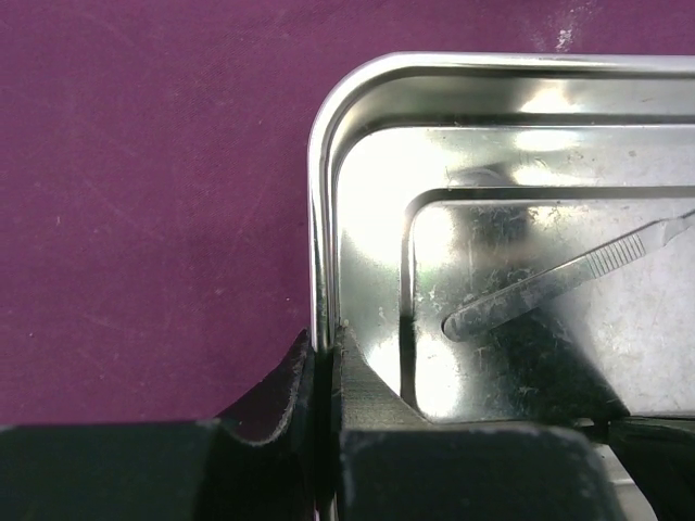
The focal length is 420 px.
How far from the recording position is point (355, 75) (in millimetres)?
115

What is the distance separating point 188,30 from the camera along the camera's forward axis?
0.494 feet

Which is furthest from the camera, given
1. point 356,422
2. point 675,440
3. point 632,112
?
point 632,112

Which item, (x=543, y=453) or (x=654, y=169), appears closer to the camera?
(x=543, y=453)

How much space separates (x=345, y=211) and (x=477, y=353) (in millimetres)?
74

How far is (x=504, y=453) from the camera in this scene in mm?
32

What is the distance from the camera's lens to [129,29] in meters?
0.150

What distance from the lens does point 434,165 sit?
0.512 ft

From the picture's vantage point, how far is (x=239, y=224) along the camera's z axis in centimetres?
15.5

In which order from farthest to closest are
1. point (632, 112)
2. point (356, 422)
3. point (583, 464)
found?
1. point (632, 112)
2. point (356, 422)
3. point (583, 464)

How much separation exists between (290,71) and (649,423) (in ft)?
0.585

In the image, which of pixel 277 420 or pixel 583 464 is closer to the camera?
pixel 583 464

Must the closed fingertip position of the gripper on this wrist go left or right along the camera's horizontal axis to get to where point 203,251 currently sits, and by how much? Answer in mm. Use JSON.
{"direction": "left", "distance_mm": 47}

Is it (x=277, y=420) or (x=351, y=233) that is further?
(x=351, y=233)

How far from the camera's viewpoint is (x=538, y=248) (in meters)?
0.161

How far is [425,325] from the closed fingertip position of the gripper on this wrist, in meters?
0.037

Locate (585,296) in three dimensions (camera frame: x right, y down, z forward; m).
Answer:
(0.090, 0.013, 0.163)

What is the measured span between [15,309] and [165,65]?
4.10 inches

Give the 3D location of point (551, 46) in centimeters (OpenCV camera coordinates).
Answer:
(7.4, -8.2, 15.8)

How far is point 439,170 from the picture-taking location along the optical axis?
0.156 m

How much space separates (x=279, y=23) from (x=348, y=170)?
0.059 m

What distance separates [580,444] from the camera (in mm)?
33

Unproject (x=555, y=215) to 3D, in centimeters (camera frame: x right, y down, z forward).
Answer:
(7.6, -1.8, 16.0)

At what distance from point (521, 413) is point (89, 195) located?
0.182 metres

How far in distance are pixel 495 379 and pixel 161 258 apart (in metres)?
0.134

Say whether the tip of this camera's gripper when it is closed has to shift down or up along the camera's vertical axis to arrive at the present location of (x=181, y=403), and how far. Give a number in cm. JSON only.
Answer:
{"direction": "down", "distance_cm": 2.7}

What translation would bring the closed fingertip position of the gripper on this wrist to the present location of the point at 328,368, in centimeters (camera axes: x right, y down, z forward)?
(0.2, 0.2, -4.3)
